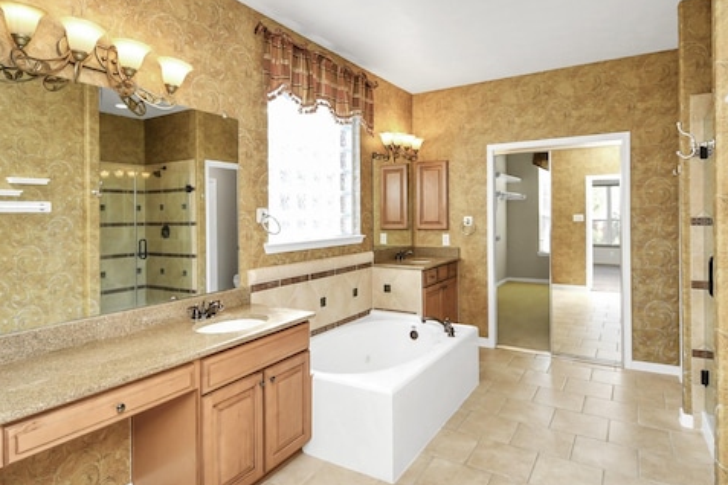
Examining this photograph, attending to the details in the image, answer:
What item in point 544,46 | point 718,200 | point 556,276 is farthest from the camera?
point 556,276

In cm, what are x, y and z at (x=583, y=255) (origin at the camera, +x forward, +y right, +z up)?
(573, 295, -16)

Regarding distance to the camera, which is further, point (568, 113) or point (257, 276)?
point (568, 113)

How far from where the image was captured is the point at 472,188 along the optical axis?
4404 millimetres

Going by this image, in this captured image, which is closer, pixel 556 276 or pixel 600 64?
pixel 600 64

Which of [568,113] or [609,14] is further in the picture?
[568,113]

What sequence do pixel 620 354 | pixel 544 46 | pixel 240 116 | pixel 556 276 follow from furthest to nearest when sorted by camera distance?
pixel 556 276 → pixel 620 354 → pixel 544 46 → pixel 240 116

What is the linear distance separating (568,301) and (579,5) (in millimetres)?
3964

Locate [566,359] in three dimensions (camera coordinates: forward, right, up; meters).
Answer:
(4.10, 1.91, -1.09)

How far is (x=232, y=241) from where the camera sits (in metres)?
2.64

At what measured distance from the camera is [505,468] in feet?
7.87

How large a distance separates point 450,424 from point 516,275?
229 cm

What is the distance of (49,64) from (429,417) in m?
2.68

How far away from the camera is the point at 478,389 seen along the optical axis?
341 cm

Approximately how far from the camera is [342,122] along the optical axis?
3538mm

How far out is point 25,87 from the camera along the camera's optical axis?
5.60 ft

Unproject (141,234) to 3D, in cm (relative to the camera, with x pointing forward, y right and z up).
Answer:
(217, -113, 5)

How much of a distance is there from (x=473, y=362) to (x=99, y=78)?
120 inches

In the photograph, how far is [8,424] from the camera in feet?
4.23

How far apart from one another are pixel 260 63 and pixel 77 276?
5.55 ft

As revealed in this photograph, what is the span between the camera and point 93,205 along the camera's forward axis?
196 centimetres

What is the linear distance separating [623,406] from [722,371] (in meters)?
1.64

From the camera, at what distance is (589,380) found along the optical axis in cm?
360
